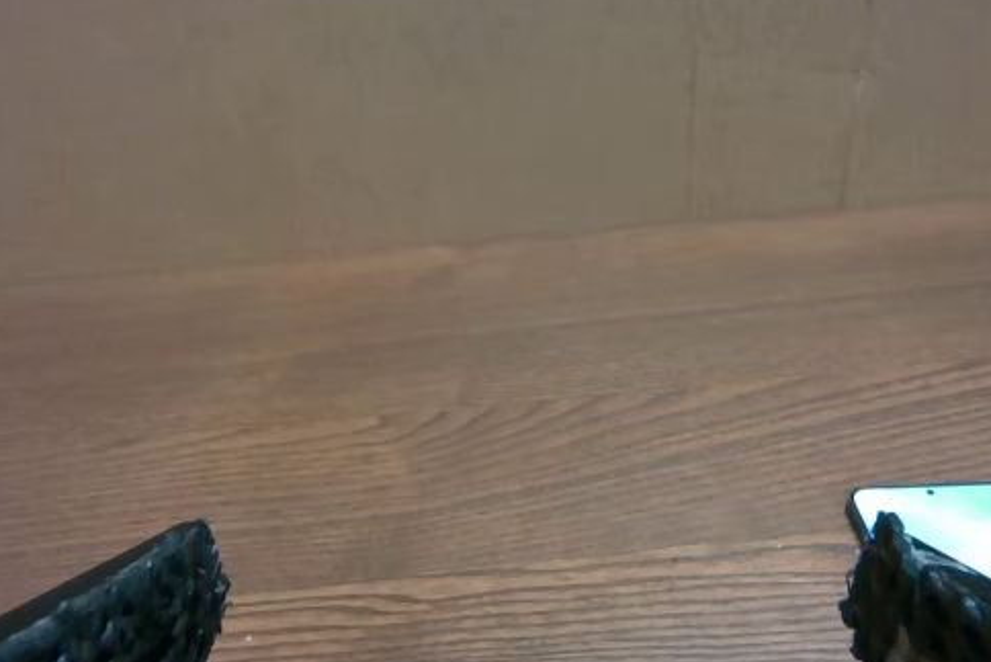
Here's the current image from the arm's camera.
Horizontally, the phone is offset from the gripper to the right.
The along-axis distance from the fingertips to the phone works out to 152 mm.
